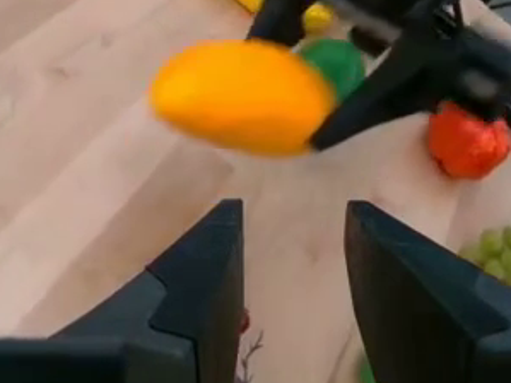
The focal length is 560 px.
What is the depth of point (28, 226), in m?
0.350
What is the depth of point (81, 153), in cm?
38.9
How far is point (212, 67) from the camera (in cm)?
25.9
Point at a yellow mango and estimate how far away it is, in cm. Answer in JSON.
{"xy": [240, 94], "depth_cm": 26.2}
